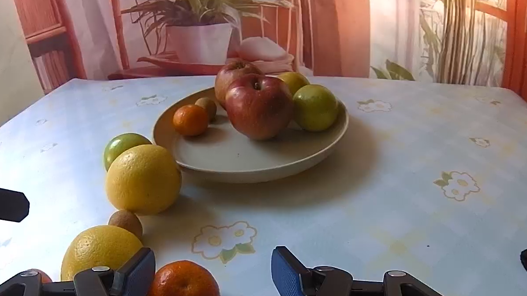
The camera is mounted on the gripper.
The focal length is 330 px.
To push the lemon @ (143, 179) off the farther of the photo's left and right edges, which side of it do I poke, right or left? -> Left.
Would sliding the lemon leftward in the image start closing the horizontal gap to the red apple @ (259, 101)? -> No.
